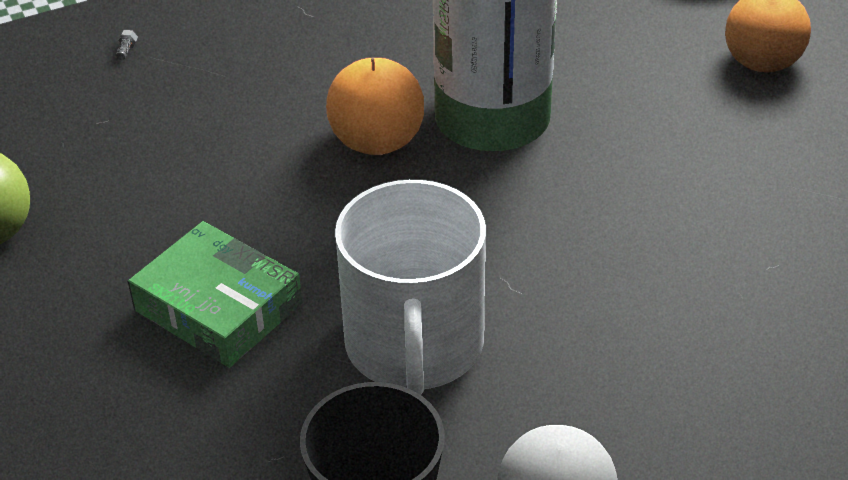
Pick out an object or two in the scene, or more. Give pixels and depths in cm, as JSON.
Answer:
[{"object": "bolt", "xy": [126, 43], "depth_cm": 114.7}]

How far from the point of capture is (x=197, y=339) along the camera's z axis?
91.1cm

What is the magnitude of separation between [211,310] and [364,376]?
0.345 ft

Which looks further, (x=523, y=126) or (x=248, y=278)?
(x=523, y=126)

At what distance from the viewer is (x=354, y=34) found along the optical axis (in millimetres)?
1166

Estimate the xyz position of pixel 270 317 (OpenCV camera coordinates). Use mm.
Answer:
(-99, 50, 921)

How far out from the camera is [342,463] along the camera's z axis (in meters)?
0.807

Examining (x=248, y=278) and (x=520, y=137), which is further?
(x=520, y=137)

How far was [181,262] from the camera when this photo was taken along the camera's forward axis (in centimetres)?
93.6

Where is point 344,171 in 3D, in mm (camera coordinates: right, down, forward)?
(-58, -50, 1043)

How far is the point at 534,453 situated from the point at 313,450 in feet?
0.392

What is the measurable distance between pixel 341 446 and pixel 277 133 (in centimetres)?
34.4

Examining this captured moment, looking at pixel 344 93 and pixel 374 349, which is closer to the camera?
pixel 374 349

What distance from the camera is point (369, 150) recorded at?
1031mm

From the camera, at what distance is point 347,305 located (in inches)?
34.34

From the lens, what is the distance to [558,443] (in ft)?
2.541

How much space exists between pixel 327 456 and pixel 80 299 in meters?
0.251

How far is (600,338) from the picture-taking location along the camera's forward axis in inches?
36.20
